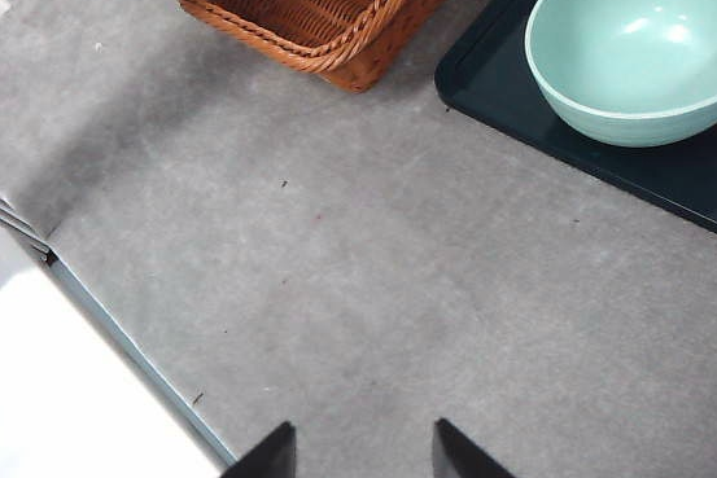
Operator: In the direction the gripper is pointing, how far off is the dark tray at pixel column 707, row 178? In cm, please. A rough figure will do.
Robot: 20 centimetres from the fingertips.
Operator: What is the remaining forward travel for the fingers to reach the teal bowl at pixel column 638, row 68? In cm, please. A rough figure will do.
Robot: Something like 26 centimetres.
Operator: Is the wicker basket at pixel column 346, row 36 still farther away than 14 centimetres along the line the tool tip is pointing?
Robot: Yep.
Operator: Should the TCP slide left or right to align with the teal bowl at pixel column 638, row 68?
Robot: Looks like right.
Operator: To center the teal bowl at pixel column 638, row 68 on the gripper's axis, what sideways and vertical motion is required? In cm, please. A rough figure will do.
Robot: The gripper should go 16 centimetres right and 7 centimetres up.
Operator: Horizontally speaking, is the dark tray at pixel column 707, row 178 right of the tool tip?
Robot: Yep.
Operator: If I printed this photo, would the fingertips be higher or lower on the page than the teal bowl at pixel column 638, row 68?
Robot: The fingertips are lower in the photo.
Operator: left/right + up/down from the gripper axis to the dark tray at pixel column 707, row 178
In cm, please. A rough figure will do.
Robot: Aligning the claw with the dark tray at pixel column 707, row 178 in the gripper's own frame takes 18 centimetres right and 2 centimetres up.
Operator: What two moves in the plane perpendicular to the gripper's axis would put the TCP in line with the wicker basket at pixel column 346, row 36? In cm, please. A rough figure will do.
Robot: It's 1 centimetre left and 9 centimetres up.
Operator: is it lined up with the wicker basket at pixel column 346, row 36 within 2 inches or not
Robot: Nope.
